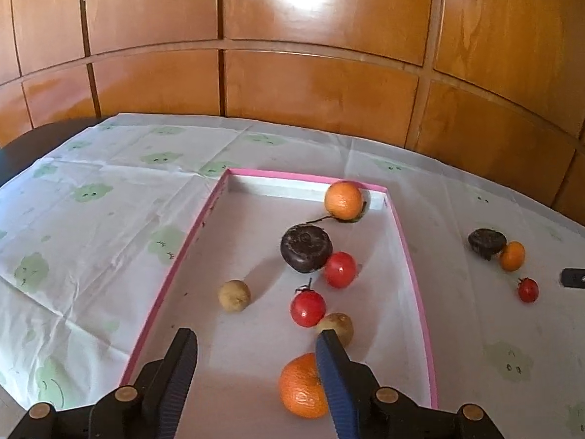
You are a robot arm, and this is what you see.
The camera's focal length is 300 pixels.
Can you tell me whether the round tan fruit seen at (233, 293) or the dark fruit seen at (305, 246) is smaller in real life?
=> The round tan fruit.
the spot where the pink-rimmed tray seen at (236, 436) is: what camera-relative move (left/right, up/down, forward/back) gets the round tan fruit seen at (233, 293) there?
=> Right: 0.004 m / down: 0.082 m / back: 0.055 m.
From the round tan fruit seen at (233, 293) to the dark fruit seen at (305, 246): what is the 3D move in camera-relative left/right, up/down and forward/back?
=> Right: 0.056 m / up: 0.034 m / forward: 0.032 m.
